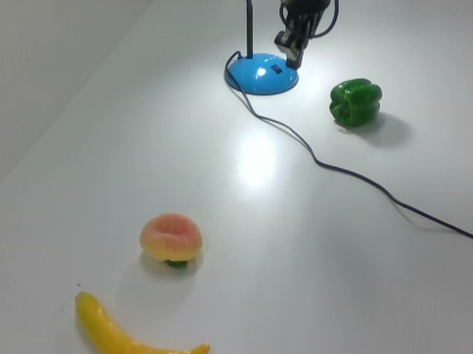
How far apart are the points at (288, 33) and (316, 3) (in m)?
0.060
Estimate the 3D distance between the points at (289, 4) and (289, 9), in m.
0.008
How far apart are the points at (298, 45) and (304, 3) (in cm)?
9.5
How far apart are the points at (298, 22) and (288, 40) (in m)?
0.029
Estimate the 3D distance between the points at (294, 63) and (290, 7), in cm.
11.9
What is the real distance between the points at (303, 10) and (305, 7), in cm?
0.5
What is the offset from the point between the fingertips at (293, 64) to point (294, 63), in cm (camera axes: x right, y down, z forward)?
-0.2, 0.1, -2.2
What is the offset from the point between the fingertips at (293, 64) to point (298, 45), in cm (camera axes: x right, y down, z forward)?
-0.1, -2.3, -5.2
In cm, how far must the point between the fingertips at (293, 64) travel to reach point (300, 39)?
7.1
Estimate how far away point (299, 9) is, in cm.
106.3
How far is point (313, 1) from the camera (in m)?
1.052
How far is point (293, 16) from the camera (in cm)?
107.6
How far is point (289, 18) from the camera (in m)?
1.084
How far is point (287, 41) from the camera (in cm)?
108.4
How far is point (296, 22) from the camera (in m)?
1.078
